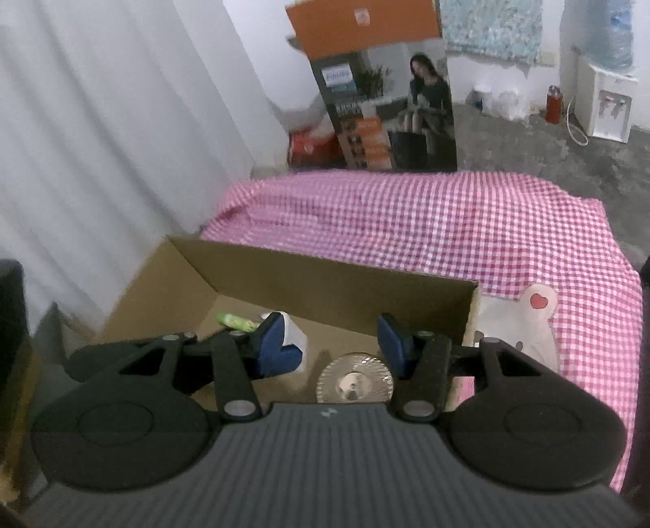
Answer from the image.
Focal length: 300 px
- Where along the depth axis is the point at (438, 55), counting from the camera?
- Approximately 72.6 centimetres.
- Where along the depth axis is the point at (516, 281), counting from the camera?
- Approximately 24.8 centimetres.
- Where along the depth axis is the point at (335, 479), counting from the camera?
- Approximately 3.9 centimetres.
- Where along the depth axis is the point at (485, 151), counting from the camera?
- Approximately 109.7 centimetres.
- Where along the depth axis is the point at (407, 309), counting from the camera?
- Approximately 20.8 centimetres.
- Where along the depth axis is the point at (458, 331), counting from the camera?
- Approximately 18.8 centimetres.
